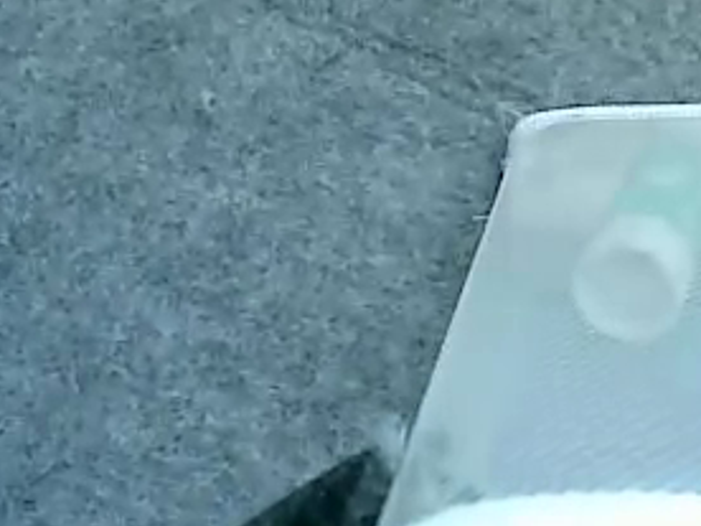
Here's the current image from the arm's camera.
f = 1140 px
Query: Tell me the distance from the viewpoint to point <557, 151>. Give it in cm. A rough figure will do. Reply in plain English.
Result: Point <557, 151> is at a depth of 27 cm.
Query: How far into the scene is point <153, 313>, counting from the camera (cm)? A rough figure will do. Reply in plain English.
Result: From the viewpoint of this photo, point <153, 313> is 28 cm away.
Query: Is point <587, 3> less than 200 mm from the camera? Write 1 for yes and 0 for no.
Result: 0
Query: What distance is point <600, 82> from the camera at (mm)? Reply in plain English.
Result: Point <600, 82> lies at roughly 277 mm from the camera.
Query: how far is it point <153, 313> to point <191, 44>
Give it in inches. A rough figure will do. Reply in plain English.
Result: The estimated distance from point <191, 44> to point <153, 313> is 3 in.
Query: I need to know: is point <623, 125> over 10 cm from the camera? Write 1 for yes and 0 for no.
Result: 1
